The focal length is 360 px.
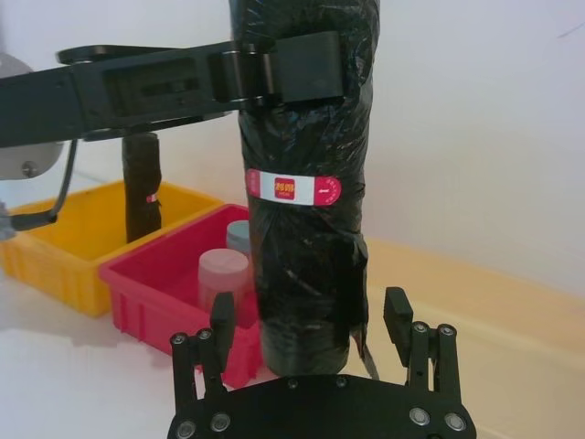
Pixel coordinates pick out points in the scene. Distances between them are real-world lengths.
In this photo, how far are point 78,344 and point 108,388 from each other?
0.221ft

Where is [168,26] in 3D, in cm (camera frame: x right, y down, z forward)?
(-19.8, -30.7, 57.2)

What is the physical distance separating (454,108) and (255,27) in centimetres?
41.8

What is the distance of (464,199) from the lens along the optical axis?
48.7cm

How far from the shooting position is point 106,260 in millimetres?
362

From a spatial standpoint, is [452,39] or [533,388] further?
[452,39]

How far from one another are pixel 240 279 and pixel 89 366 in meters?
0.16

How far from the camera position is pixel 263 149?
124mm

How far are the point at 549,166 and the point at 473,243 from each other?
13.3 centimetres

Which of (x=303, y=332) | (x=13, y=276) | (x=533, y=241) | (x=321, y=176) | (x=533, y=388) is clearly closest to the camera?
(x=321, y=176)

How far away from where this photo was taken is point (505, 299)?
0.45 m

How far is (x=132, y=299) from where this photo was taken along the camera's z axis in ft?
1.09

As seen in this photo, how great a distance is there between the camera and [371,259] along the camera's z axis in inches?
19.59

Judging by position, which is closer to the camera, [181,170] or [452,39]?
[452,39]

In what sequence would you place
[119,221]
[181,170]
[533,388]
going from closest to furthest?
[533,388]
[119,221]
[181,170]

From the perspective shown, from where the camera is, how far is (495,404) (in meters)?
0.35

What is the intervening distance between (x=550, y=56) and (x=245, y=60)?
44.9cm

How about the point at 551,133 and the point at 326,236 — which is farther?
the point at 551,133

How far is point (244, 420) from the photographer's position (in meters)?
0.10

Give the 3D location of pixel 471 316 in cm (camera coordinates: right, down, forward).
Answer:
(23.3, 12.8, 46.8)

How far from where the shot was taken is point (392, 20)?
1.481ft

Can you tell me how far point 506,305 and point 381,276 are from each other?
157 mm

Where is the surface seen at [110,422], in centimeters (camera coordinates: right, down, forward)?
(-14.5, 16.2, 28.4)
